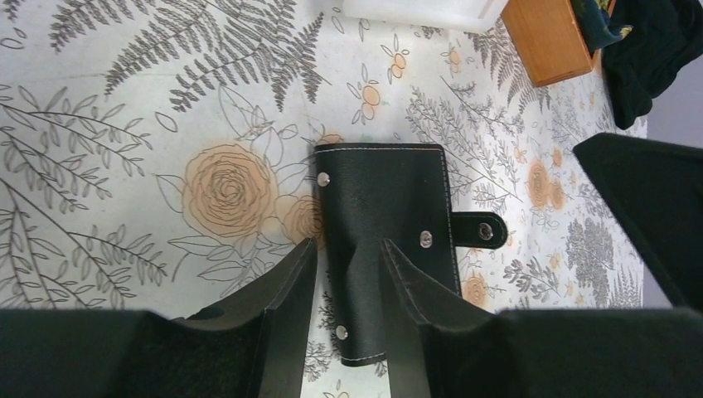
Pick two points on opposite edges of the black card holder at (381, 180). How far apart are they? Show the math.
Real size ≈ 9.3 cm
Edge pixels: (328, 257), (507, 234)
Size in the image = √((507 - 328)² + (257 - 234)²) = 180 px
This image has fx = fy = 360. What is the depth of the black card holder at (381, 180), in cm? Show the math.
Distance = focal length × real size / size in the image = 360 × 9.3 / 180 = 18.6 cm
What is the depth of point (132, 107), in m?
0.13
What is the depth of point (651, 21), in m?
0.47
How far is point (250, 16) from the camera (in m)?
0.16
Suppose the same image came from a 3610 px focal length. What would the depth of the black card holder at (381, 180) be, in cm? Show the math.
Distance = focal length × real size / size in the image = 3610 × 9.3 / 180 = 186.5 cm
